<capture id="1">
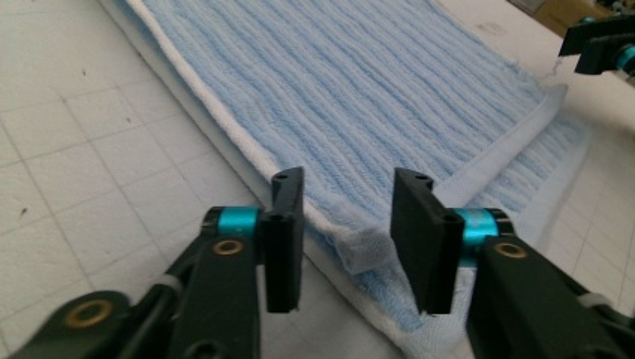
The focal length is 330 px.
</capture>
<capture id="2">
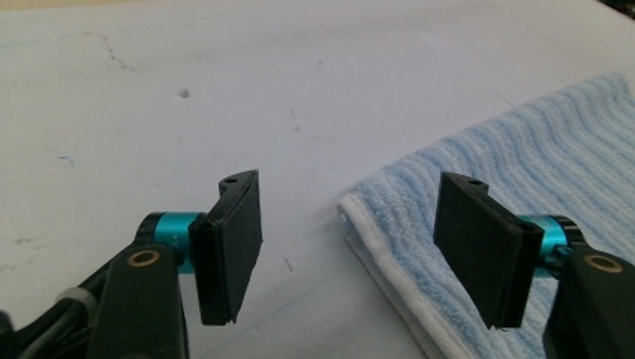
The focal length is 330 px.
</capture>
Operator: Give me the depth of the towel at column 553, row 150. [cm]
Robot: 19.5 centimetres
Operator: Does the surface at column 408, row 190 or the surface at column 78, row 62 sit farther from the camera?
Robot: the surface at column 78, row 62
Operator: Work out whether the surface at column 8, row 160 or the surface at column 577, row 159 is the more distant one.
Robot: the surface at column 577, row 159
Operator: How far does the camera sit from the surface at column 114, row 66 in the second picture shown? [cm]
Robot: 16.5 centimetres
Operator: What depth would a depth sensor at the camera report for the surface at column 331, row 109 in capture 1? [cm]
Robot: 17.3 centimetres
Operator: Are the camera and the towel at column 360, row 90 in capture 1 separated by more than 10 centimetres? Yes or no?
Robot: yes
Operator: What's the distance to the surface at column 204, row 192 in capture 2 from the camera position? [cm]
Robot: 13.1 centimetres
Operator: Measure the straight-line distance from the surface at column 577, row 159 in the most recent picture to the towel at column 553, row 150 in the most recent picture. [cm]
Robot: 1.5 centimetres
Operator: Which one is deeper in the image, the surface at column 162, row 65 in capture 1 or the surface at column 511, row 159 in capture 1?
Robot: the surface at column 511, row 159 in capture 1
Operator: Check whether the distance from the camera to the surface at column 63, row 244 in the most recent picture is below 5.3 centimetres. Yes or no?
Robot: no
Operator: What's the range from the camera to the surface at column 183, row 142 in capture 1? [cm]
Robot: 13.1 centimetres
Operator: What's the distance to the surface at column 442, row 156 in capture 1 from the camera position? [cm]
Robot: 18.0 centimetres
